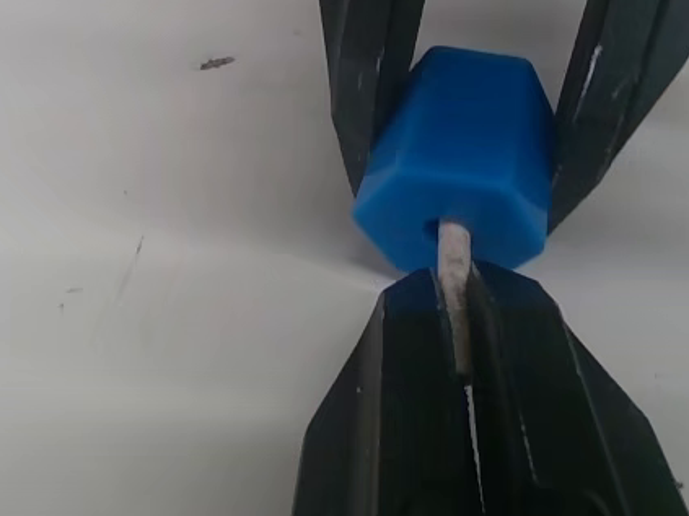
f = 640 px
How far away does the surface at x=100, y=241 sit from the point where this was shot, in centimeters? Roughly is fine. 13 cm
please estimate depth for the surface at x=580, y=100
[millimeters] 95 mm
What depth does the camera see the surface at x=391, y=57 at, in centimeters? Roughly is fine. 10 cm
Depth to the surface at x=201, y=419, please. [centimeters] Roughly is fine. 11 cm
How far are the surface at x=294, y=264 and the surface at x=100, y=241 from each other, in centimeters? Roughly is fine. 4 cm
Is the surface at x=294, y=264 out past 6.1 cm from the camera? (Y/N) Y
